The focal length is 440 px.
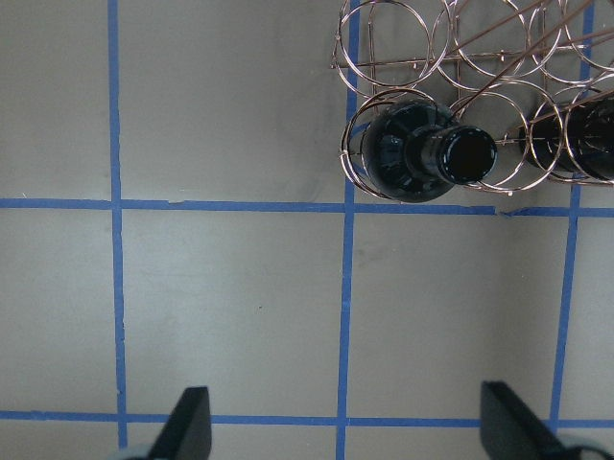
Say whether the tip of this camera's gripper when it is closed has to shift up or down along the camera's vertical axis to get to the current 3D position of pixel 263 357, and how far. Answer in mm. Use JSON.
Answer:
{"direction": "down", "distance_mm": 84}

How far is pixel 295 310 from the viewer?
0.481 m

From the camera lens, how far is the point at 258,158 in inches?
18.17

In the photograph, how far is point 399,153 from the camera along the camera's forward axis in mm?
285

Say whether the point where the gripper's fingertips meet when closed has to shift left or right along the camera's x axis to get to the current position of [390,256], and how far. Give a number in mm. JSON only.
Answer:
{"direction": "right", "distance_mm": 73}

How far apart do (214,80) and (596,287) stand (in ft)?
1.514

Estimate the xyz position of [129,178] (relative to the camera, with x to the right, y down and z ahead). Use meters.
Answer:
(-0.192, -0.051, 0.463)

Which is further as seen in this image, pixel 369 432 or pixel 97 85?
pixel 369 432

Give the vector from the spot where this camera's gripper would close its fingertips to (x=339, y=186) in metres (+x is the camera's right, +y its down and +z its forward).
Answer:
(0.017, -0.103, 0.306)

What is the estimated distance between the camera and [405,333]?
19.08 inches

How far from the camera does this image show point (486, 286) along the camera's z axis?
478 millimetres

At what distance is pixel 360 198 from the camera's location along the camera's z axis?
467 millimetres

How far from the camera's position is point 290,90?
45.4 cm

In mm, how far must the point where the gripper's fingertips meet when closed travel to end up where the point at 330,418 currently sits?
370

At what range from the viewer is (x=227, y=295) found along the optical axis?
479 millimetres

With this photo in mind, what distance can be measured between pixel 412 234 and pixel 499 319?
135 millimetres

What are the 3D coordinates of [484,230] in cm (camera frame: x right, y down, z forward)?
(18.3, 0.4, 47.1)

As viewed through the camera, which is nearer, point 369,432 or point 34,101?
point 34,101

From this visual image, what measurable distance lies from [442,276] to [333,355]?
14.7 cm

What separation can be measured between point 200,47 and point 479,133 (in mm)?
338

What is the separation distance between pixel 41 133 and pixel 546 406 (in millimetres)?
620

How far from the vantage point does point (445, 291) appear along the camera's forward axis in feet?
1.571

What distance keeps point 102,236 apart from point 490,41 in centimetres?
44.9

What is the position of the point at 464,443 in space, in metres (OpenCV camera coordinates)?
(0.172, 0.245, 0.500)
